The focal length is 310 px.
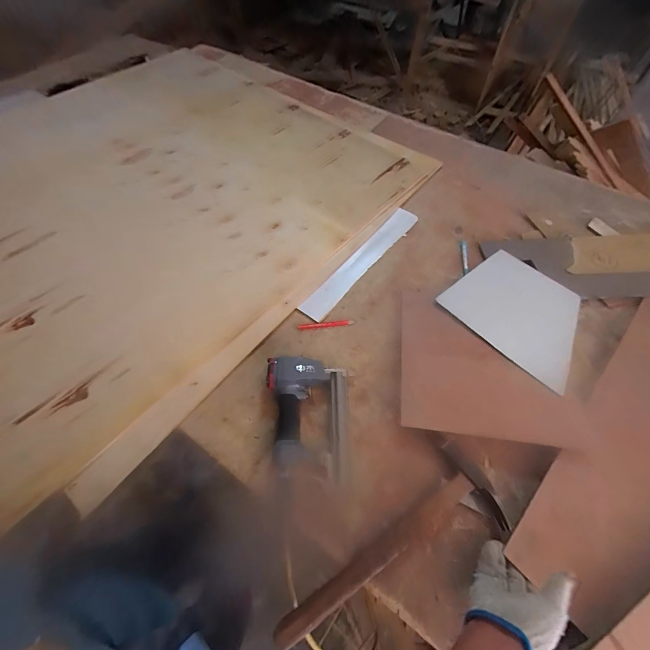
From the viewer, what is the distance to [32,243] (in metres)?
0.82

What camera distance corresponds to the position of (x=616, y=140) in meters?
1.10

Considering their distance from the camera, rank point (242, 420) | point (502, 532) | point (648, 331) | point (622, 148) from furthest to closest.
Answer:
point (622, 148) → point (648, 331) → point (242, 420) → point (502, 532)

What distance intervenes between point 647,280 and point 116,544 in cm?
120.0

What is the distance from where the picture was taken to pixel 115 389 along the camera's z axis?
61.7 centimetres

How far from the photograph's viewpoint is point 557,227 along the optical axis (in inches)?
32.24

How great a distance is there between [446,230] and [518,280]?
0.22 metres

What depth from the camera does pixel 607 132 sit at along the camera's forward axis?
109.7cm

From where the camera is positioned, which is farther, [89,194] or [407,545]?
[89,194]

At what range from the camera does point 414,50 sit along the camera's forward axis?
2198 millimetres

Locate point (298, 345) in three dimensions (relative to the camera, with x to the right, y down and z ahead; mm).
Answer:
(-57, 45, 668)

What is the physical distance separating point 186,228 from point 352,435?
670 millimetres

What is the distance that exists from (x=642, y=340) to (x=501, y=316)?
0.29 meters

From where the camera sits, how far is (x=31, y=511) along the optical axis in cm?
50.8

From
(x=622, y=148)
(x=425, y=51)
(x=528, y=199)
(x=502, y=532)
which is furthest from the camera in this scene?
(x=425, y=51)

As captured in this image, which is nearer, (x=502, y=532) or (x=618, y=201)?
(x=502, y=532)

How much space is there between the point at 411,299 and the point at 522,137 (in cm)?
220.2

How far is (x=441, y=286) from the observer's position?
731mm

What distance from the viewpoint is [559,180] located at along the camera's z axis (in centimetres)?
91.6

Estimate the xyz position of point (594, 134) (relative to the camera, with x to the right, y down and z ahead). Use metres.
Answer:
(0.951, -0.672, 1.105)

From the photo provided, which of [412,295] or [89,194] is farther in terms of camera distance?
[89,194]

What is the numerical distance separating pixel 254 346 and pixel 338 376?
0.19 meters

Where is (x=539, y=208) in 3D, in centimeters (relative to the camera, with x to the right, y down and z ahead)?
(57.9, -31.5, 84.6)
